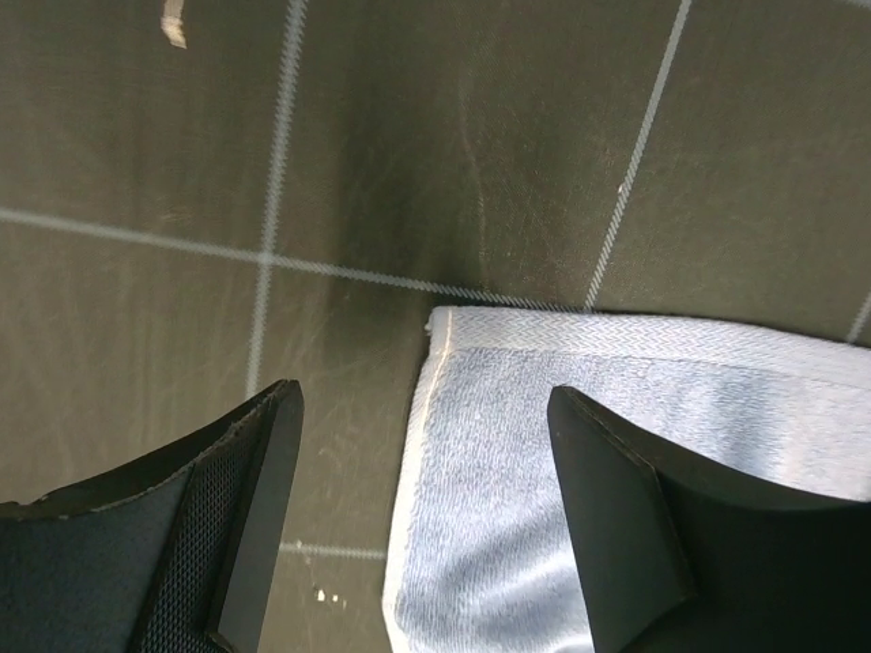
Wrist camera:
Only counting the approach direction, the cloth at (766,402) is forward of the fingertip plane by 0.023 meters.
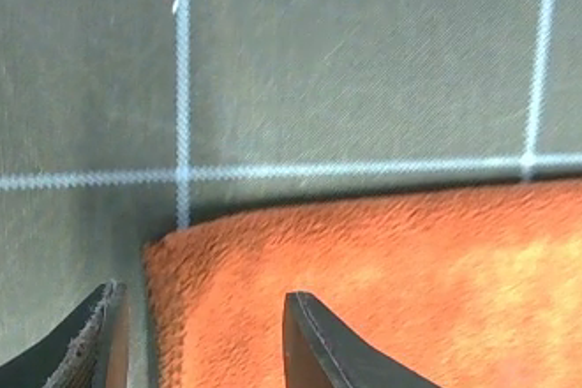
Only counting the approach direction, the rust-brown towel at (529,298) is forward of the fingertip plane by 0.037 meters.
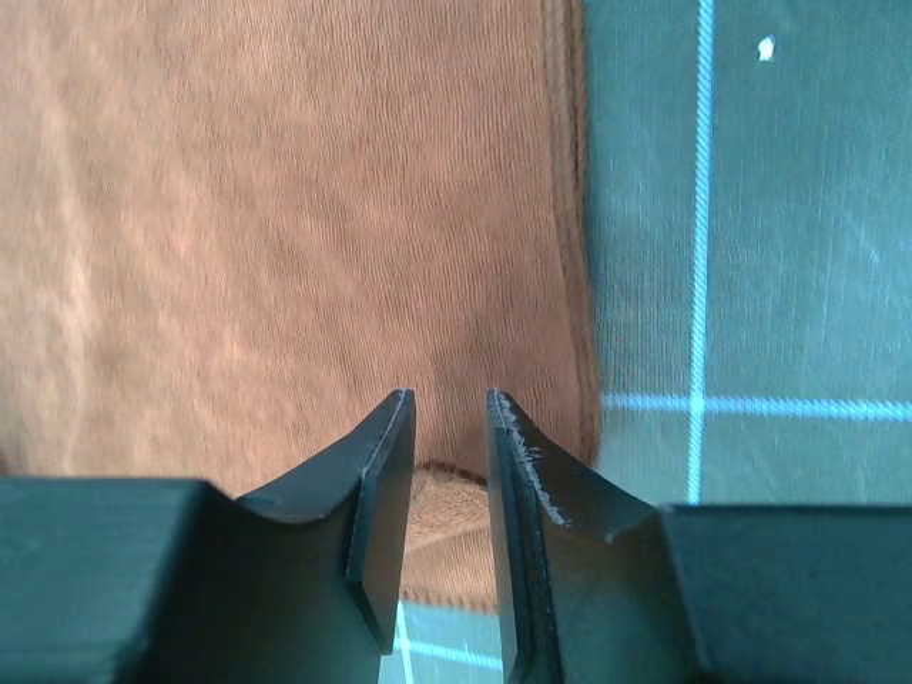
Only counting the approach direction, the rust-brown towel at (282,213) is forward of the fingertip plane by 0.066 meters.
